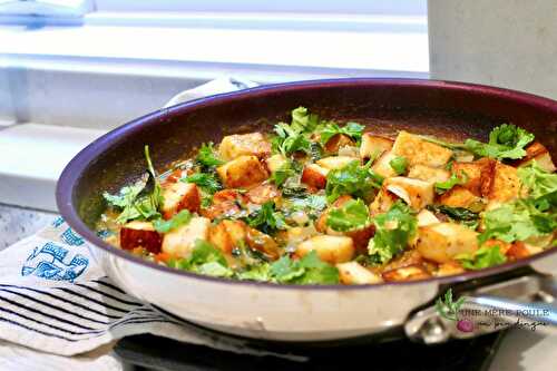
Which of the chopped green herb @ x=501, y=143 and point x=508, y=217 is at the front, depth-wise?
Point x=508, y=217
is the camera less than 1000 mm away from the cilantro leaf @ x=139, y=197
Yes
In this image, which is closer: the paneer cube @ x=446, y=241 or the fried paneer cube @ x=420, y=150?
The paneer cube
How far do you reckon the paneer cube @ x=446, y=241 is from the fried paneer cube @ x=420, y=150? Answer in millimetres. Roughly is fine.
100 mm
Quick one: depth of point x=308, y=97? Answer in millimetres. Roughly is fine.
602 mm
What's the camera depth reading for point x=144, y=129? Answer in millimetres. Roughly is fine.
562 mm
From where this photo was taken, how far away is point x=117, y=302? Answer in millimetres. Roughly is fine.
514 mm
